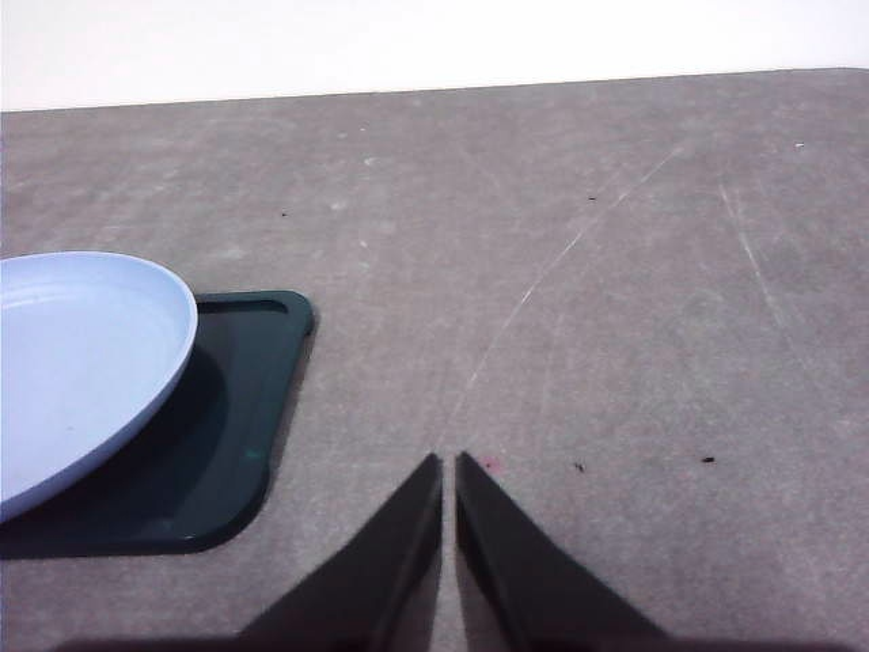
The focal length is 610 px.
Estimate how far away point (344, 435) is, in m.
0.273
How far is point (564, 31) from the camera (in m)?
0.632
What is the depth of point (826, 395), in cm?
27.9
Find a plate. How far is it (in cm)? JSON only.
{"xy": [98, 326], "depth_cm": 32.8}
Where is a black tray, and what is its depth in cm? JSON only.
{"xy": [185, 485], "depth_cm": 24.9}
